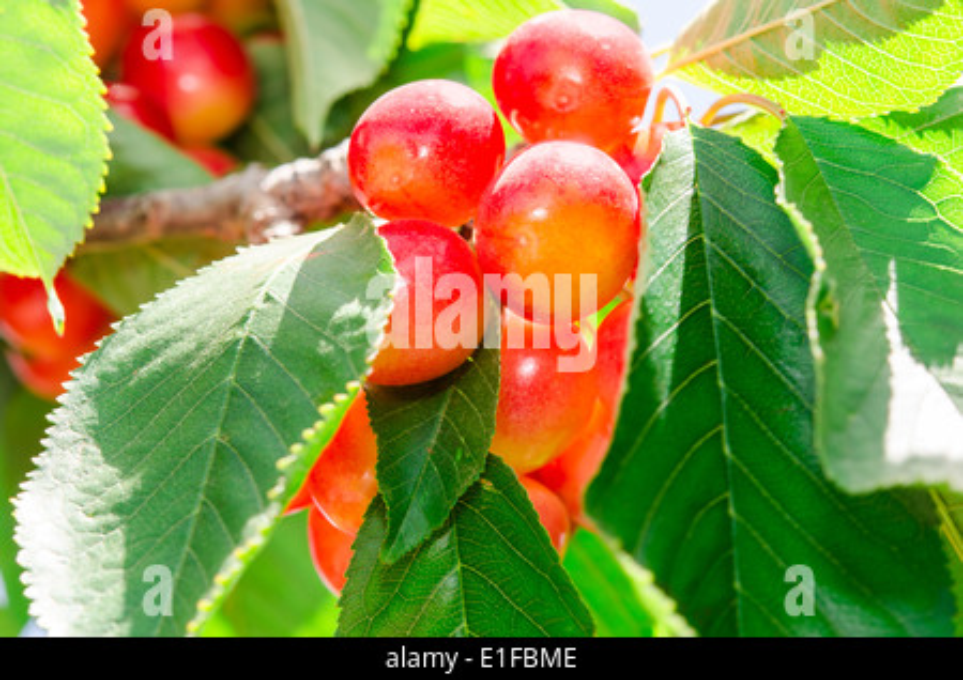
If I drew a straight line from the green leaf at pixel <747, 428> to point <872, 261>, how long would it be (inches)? 1.0 inches
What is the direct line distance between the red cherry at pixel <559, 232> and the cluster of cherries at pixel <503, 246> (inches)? 0.3 inches
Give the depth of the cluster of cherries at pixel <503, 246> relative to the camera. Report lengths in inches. 7.0 inches
